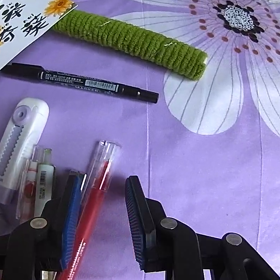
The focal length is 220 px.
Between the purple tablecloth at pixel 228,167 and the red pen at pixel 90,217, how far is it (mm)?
roughly 93 millimeters
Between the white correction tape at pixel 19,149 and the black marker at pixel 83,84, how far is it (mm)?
roughly 66 millimeters
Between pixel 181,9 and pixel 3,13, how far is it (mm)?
roughly 175 millimeters
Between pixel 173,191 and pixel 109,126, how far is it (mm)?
roughly 61 millimeters
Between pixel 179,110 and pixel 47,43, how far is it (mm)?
roughly 134 millimeters
